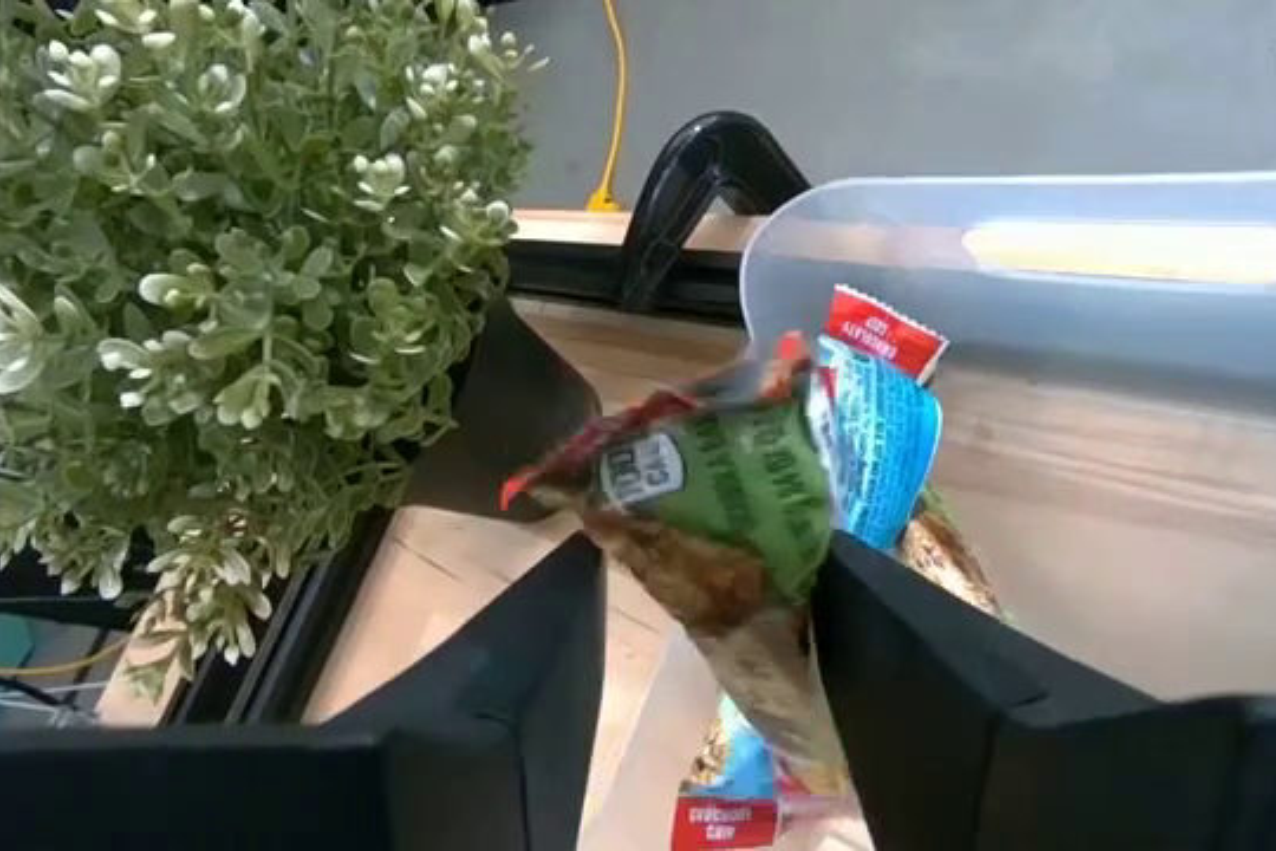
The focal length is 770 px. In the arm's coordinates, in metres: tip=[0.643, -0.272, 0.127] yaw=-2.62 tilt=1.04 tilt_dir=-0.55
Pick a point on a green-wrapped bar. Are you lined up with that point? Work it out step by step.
Green-wrapped bar: pixel (728, 507)
Where the gripper would land, going straight down: (702, 559)
Gap right in the picture ≈ 0.015 m
Gap up in the picture ≈ -0.002 m
Picture right, in the arm's axes = (cos(yaw), sin(yaw)) = (cos(-2.62), sin(-2.62)) = (-0.867, -0.498)
Picture up, in the arm's axes = (-sin(yaw), cos(yaw)) = (0.498, -0.867)
Move = gap right * picture right + gap up * picture up = 0.015 * (-0.867, -0.498) + (-0.002) * (0.498, -0.867) = (-0.014, -0.006) m
New position = tip + move = (0.643, -0.272) + (-0.014, -0.006) = (0.629, -0.278) m
Length of the move = sqrt((-0.014)^2 + (-0.006)^2) = 0.015 m
Lined up (within 0.02 m)? 0.015 < 0.02, so yes
